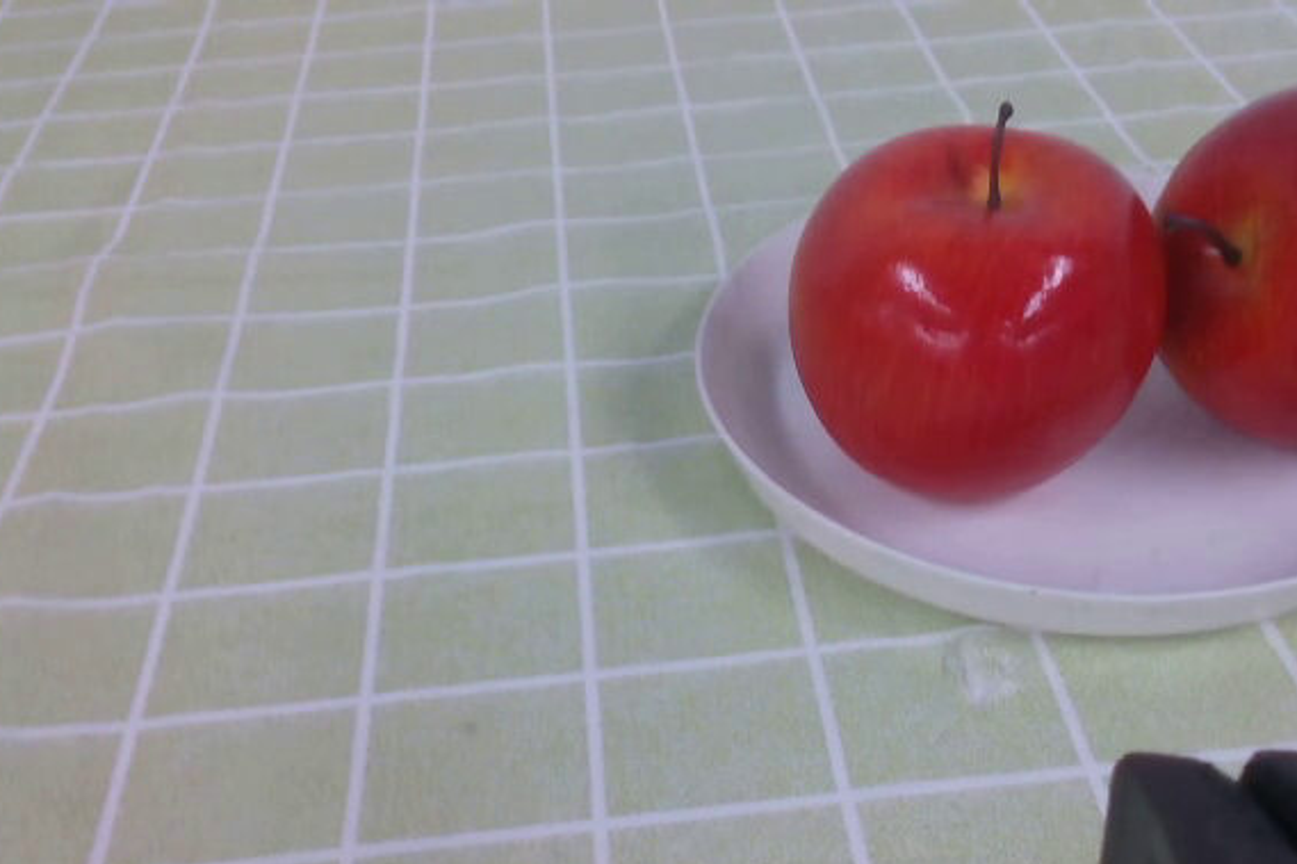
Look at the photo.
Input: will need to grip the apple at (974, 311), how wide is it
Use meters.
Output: It's about 0.078 meters across.
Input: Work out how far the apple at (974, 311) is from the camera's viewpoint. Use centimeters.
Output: About 27.6 centimeters.
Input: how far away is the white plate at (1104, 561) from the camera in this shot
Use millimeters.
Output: Roughly 305 millimeters from the viewpoint.
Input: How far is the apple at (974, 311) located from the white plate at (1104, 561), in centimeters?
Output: It's about 6.8 centimeters.
